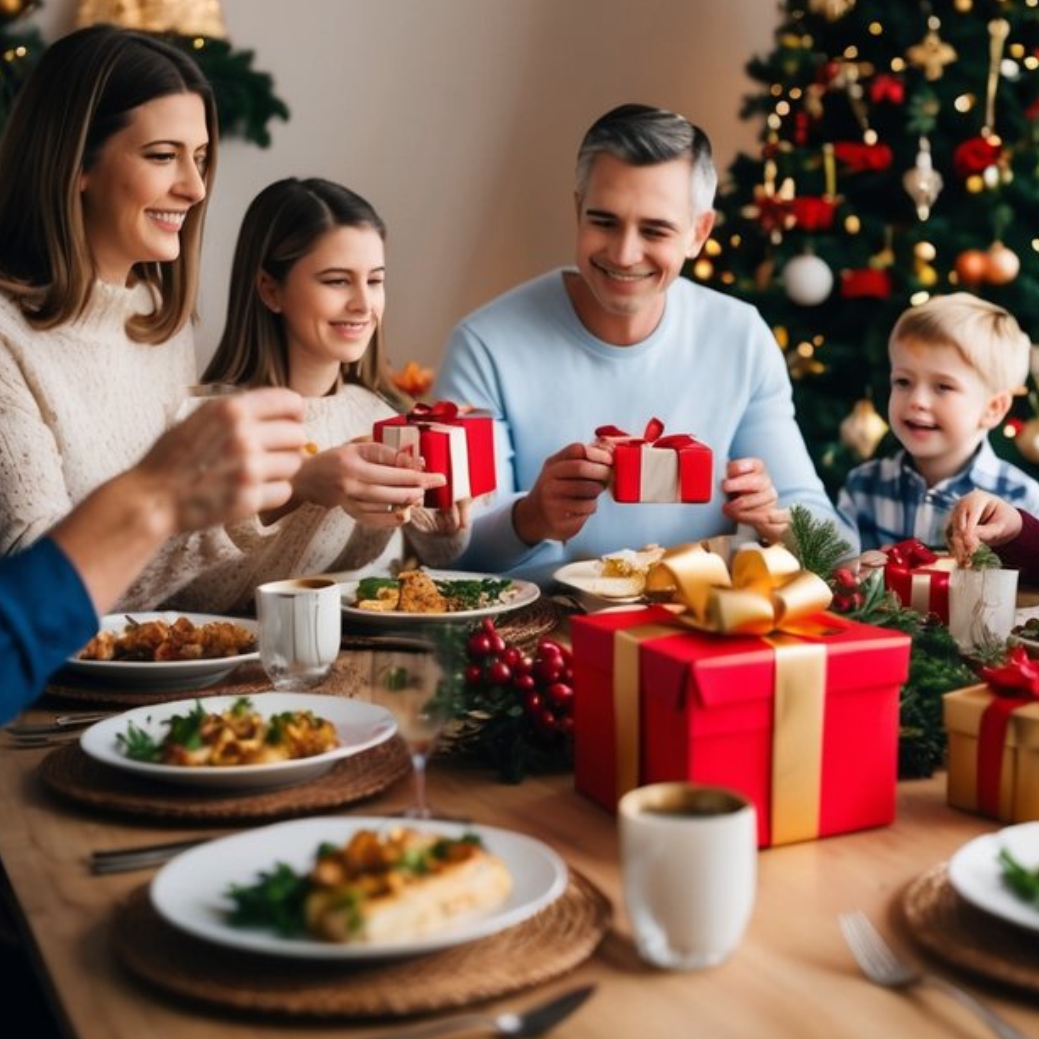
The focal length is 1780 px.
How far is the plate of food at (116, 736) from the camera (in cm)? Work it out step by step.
Edge pixels: (79, 738), (395, 736)
Actual size ~ 29.2 cm
Apparent size = sqrt((395 - 79)**2 + (738 - 736)**2) = 316 px
Depth = focal length * actual size / apparent size = 1780 * 29.2 / 316 = 164.5 cm
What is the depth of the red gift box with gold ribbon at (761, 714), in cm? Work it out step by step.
Edge pixels: (573, 675), (908, 675)
Actual size ~ 29.6 cm
Apparent size = 908 - 573 = 335 px
Depth = focal length * actual size / apparent size = 1780 * 29.6 / 335 = 157.3 cm
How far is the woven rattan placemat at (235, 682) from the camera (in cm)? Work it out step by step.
Edge pixels: (46, 688), (364, 678)
Actual size ~ 34.8 cm
Apparent size = sqrt((364 - 46)**2 + (688 - 678)**2) = 318 px
Depth = focal length * actual size / apparent size = 1780 * 34.8 / 318 = 194.8 cm
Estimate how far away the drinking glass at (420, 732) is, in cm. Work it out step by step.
Edge pixels: (410, 649), (418, 818)
Actual size ~ 13.9 cm
Apparent size = sqrt((418 - 410)**2 + (818 - 649)**2) = 169 px
Depth = focal length * actual size / apparent size = 1780 * 13.9 / 169 = 146.4 cm
